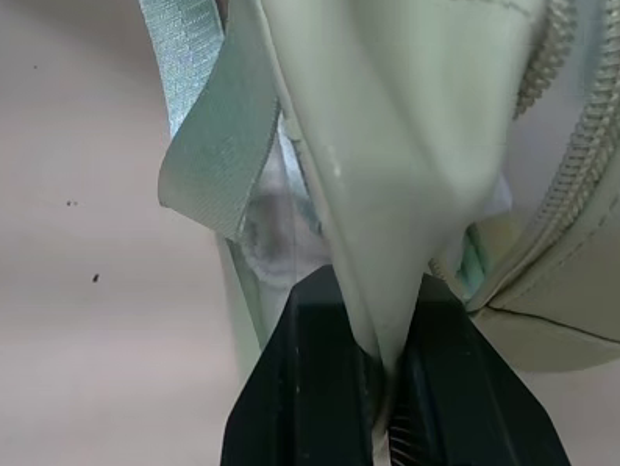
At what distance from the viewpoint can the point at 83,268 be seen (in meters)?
0.206

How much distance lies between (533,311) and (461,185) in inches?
1.67

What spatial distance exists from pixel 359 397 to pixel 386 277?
0.013 metres

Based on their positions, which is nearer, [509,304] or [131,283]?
[509,304]

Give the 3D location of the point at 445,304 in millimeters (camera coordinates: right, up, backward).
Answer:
(16, -9, -75)

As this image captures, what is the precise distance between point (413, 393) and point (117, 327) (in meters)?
0.153

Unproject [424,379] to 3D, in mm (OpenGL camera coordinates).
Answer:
(12, -15, -65)

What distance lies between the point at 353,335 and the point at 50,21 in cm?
22.4

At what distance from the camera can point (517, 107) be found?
2.70 inches

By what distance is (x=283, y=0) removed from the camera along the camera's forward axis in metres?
0.067

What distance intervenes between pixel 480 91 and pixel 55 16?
0.224 meters

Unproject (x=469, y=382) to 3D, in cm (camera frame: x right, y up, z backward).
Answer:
(1.7, -1.6, -6.5)

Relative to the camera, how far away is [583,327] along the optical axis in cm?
10.6

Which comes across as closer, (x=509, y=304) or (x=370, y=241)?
(x=370, y=241)

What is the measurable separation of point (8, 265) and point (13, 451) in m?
0.060

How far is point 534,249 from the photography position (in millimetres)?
82

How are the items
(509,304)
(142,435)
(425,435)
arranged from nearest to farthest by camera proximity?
1. (425,435)
2. (509,304)
3. (142,435)

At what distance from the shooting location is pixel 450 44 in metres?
0.070

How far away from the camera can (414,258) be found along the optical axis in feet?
0.221

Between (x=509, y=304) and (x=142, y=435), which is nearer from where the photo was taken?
(x=509, y=304)

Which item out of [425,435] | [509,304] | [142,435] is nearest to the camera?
[425,435]

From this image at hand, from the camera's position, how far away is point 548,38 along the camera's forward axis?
0.222ft

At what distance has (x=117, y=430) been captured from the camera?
18.8 centimetres
